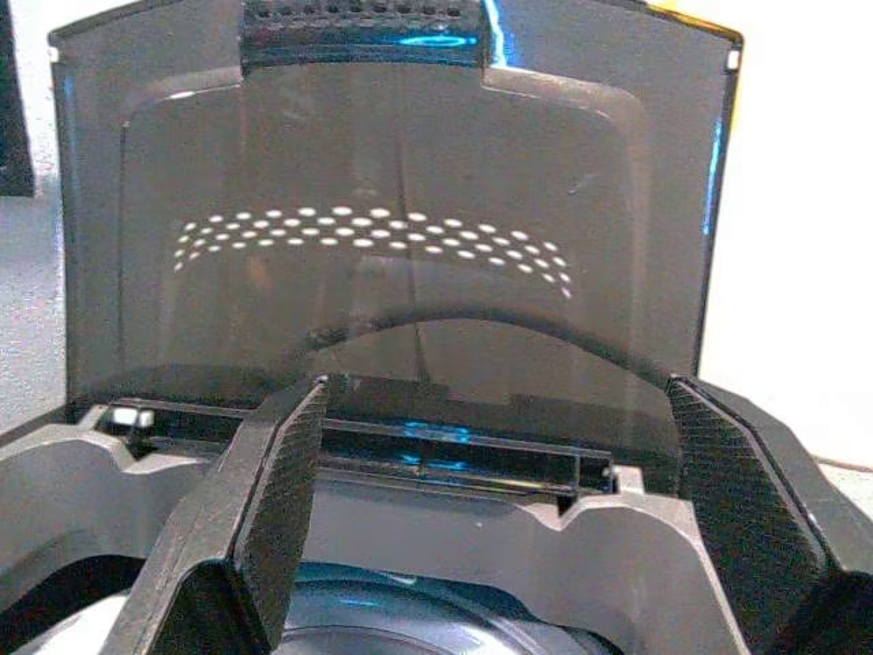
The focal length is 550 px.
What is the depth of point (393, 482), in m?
0.36
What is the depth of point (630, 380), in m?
0.34
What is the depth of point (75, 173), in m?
0.38
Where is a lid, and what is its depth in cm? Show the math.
Pixel: (446, 204)
Opposite edges: (63, 169), (711, 242)
Size in the image = √((711 − 63)² + (242 − 169)²) = 652 px
Real size ≈ 42.8 cm
Distance from the camera = focal length × real size / size in the image = 550 × 42.8 / 652 = 36.1 cm
